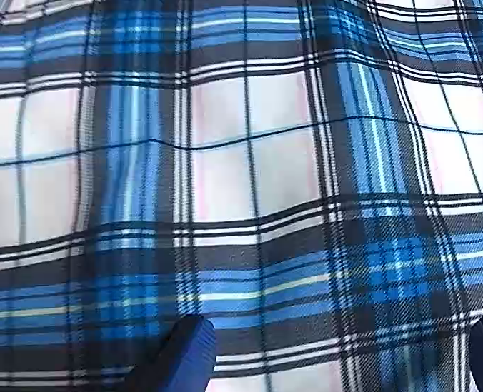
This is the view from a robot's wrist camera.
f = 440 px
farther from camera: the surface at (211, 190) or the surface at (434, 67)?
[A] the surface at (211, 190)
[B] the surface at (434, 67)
[B]
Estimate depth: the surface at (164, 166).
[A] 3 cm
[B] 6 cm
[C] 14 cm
[C]
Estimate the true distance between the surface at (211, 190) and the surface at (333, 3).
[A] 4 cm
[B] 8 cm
[B]
